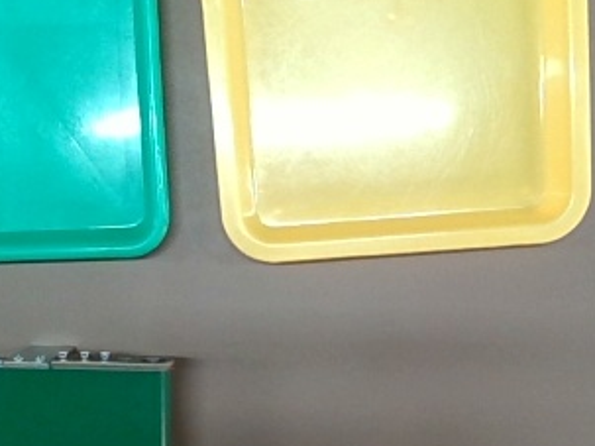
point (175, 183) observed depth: 57 cm.
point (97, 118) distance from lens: 57 cm.
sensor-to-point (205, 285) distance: 57 cm.
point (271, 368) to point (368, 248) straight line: 12 cm.
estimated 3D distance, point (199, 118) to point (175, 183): 5 cm.
